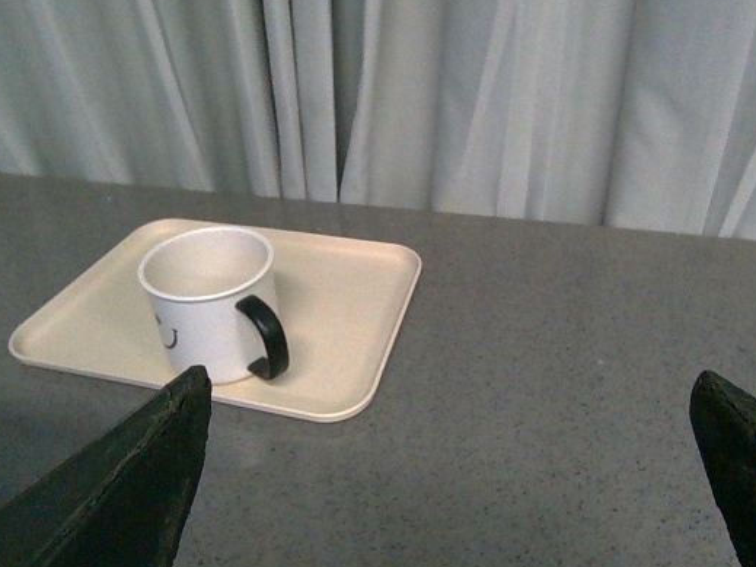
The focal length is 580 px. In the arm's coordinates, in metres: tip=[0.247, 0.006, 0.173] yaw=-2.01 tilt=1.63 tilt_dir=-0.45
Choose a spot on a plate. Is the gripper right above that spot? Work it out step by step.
Plate: at (345, 322)
Where the gripper would land: below the picture
Gap right in the picture ≈ -0.062 m
Gap up in the picture ≈ 0.339 m
Picture right, in the arm's axes = (cos(yaw), sin(yaw)) = (cos(-2.01), sin(-2.01)) = (-0.425, -0.905)
Picture up, in the arm's axes = (-sin(yaw), cos(yaw)) = (0.905, -0.425)
Move = gap right · picture right + gap up · picture up = -0.062 · (-0.425, -0.905) + 0.339 · (0.905, -0.425) = (0.333, -0.088) m
New position = tip + move = (0.247, 0.006) + (0.333, -0.088) = (0.580, -0.082) m
Distance to move = √(0.333² + (-0.088)²) = 0.344 m
Lined up (within 0.02 m)? 0.344 ≥ 0.02, so no
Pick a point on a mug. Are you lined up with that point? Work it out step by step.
Mug: at (207, 302)
Where the gripper would land: below the picture
Gap right in the picture ≈ -0.141 m
Gap up in the picture ≈ 0.251 m
Picture right, in the arm's axes = (cos(yaw), sin(yaw)) = (cos(-2.01), sin(-2.01)) = (-0.425, -0.905)
Picture up, in the arm's axes = (-sin(yaw), cos(yaw)) = (0.905, -0.425)
Move = gap right · picture right + gap up · picture up = -0.141 · (-0.425, -0.905) + 0.251 · (0.905, -0.425) = (0.287, 0.021) m
New position = tip + move = (0.247, 0.006) + (0.287, 0.021) = (0.534, 0.027) m
Distance to move = √(0.287² + 0.021²) = 0.288 m
Lined up (within 0.02 m)? 0.288 ≥ 0.02, so no
